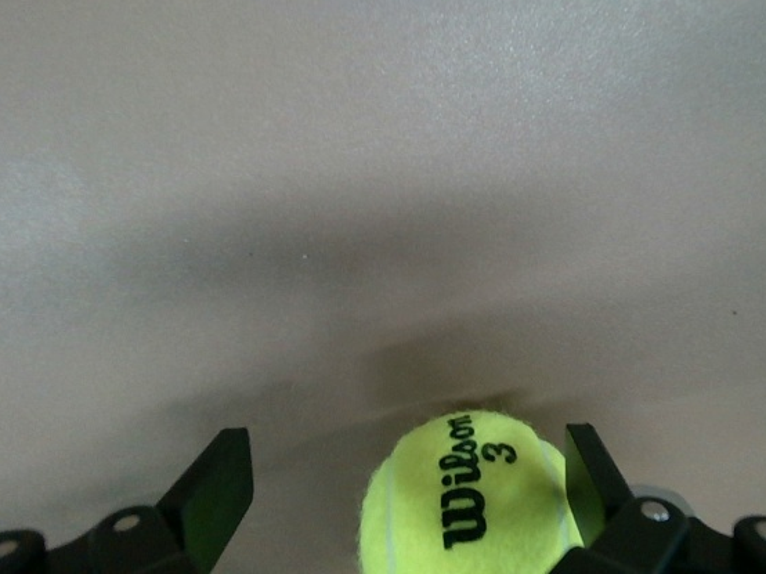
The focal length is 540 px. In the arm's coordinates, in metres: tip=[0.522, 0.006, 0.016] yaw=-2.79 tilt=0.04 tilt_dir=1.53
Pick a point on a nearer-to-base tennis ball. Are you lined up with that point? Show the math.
Nearer-to-base tennis ball: at (461, 498)
Where the gripper would land: (409, 439)
Offset right in the picture: about 0.016 m
Offset up in the picture: about 0.002 m
Picture right, in the arm's axes = (cos(yaw), sin(yaw)) = (cos(-2.79), sin(-2.79)) = (-0.939, -0.344)
Picture up, in the arm's axes = (-sin(yaw), cos(yaw)) = (0.344, -0.939)
Move = offset right * picture right + offset up * picture up = 0.016 * (-0.939, -0.344) + 0.002 * (0.344, -0.939) = (-0.014, -0.007) m
New position = tip + move = (0.522, 0.006) + (-0.014, -0.007) = (0.508, -0.001) m
Length of the move = sqrt((-0.014)^2 + (-0.007)^2) = 0.016 m
Lined up (within 0.02 m)? 0.016 < 0.02, so yes
